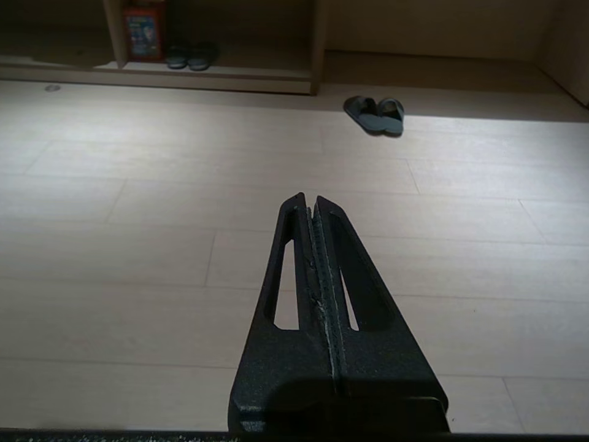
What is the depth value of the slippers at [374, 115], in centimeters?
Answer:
roughly 156.0 cm
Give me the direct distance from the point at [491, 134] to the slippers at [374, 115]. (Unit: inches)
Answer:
roughly 17.9 in
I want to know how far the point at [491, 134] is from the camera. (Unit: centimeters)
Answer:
roughly 154.3 cm
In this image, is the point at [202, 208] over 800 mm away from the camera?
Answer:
yep
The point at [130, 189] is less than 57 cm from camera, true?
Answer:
nope
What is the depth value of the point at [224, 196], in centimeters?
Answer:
roughly 116.0 cm
